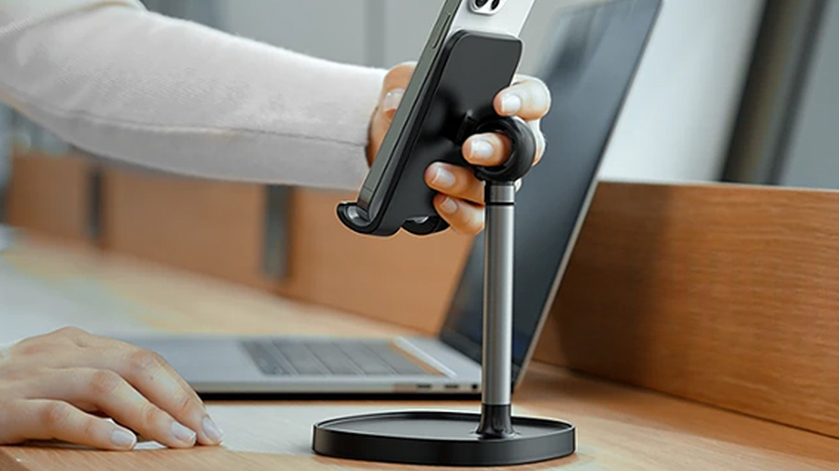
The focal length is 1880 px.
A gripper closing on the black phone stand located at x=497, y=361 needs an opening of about 0.11 m.
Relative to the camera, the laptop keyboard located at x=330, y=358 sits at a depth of 1.06 m.
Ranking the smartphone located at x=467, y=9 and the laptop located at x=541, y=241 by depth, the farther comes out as the laptop.
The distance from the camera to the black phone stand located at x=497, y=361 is 0.79 m.
